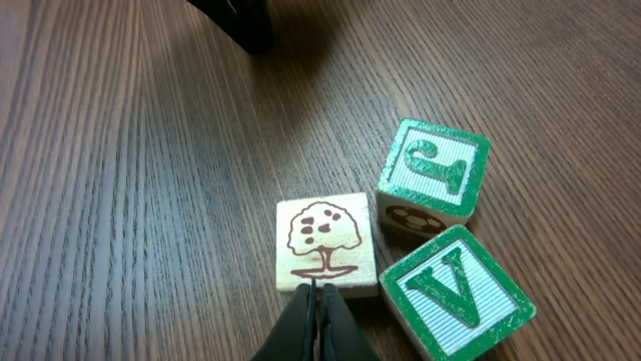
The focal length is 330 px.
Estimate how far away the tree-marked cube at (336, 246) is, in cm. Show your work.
Physical span: about 2.9 cm
Edge pixels: (276, 252), (372, 244)
Span in the image = sqrt((372 - 276)^2 + (252 - 244)^2) = 96 px
Distance from the camera = focal length * physical span / span in the image = 330 * 2.9 / 96 = 10.0 cm
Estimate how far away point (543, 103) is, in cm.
13.8
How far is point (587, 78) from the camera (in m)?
0.14
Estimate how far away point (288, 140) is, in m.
0.15
